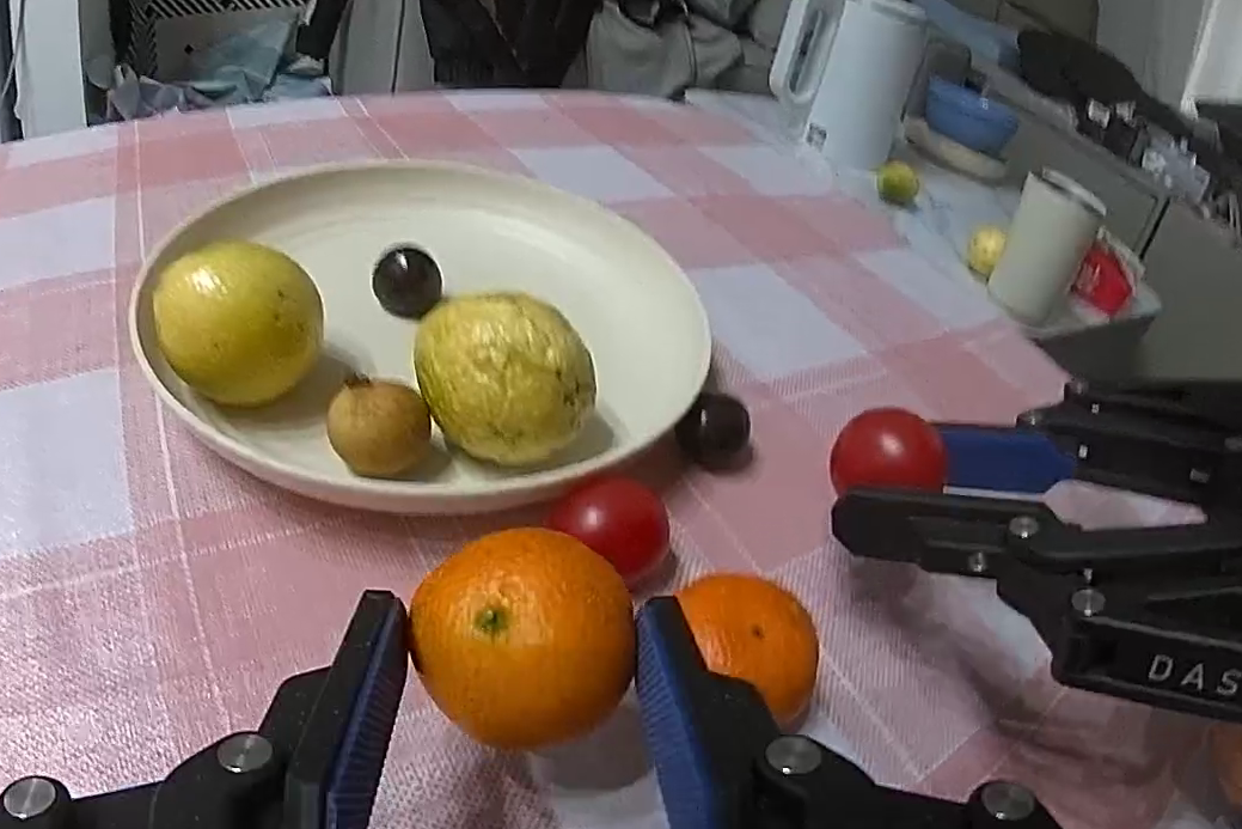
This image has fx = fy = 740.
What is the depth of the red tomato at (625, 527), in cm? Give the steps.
True size ~ 3.9 cm
Edge pixels: (574, 488), (670, 561)
Apparent size = sqrt((670 - 574)**2 + (561 - 488)**2) = 121 px
Distance from the camera = focal length * true size / apparent size = 740 * 3.9 / 121 = 23.9 cm
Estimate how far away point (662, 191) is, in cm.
49.8
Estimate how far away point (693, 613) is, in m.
0.198
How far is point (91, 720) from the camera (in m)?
0.173
